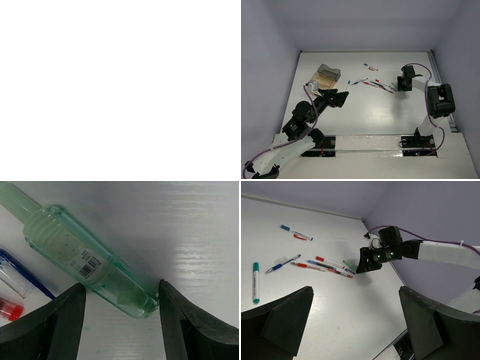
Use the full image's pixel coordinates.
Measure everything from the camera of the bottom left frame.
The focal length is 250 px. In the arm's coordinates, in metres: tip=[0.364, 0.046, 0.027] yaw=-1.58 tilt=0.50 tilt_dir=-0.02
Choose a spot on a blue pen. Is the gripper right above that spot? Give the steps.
Blue pen: pixel (7, 271)
Going straight down, the gripper lands at: (121, 286)
Gap right in the picture ~ -0.067 m
Gap up in the picture ~ 0.012 m
Picture right, in the arm's axes = (cos(yaw), sin(yaw)) = (cos(-1.58), sin(-1.58)) = (-0.009, -1.000)
Picture up, in the arm's axes = (-sin(yaw), cos(yaw)) = (1.000, -0.009)
Move = gap right * picture right + gap up * picture up = -0.067 * (-0.009, -1.000) + 0.012 * (1.000, -0.009) = (0.013, 0.067) m
New position = tip + move = (0.364, 0.046) + (0.013, 0.067) = (0.377, 0.113) m
Length of the move = sqrt(0.013**2 + 0.067**2) = 0.068 m
Lined up (within 0.02 m)? 0.068 >= 0.02, so no
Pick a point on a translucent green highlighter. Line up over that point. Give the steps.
Translucent green highlighter: pixel (82, 259)
Going straight down, the gripper lands at: (121, 286)
Gap right in the picture ~ -0.021 m
Gap up in the picture ~ 0.022 m
Picture right, in the arm's axes = (cos(yaw), sin(yaw)) = (cos(-1.58), sin(-1.58)) = (-0.009, -1.000)
Picture up, in the arm's axes = (-sin(yaw), cos(yaw)) = (1.000, -0.009)
Move = gap right * picture right + gap up * picture up = -0.021 * (-0.009, -1.000) + 0.022 * (1.000, -0.009) = (0.022, 0.021) m
New position = tip + move = (0.364, 0.046) + (0.022, 0.021) = (0.386, 0.067) m
Length of the move = sqrt(0.022**2 + 0.021**2) = 0.030 m
Lined up before moving (within 0.02 m)? 0.030 >= 0.02, so no
